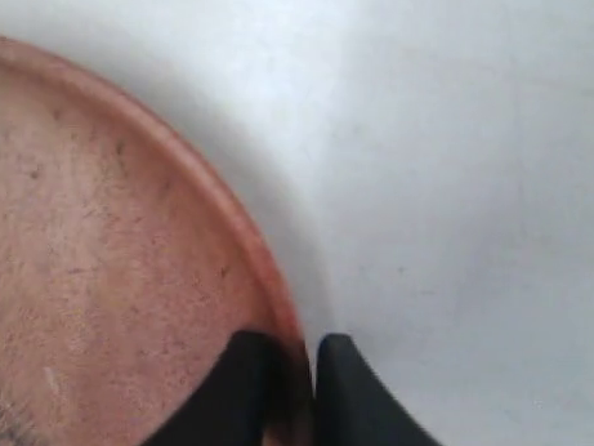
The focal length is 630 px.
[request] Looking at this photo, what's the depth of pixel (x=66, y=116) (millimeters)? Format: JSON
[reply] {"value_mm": 111}
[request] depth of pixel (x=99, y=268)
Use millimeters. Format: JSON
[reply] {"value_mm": 117}
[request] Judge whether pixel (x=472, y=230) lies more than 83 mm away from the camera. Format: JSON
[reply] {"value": true}
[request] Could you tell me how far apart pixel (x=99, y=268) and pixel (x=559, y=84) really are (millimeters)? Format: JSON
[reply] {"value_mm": 87}
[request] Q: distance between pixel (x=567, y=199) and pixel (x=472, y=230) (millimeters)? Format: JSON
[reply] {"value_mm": 16}
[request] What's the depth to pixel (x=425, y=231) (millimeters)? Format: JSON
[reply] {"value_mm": 118}
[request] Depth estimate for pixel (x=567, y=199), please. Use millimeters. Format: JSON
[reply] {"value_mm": 112}
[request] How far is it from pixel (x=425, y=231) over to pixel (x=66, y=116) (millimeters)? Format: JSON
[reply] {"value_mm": 68}
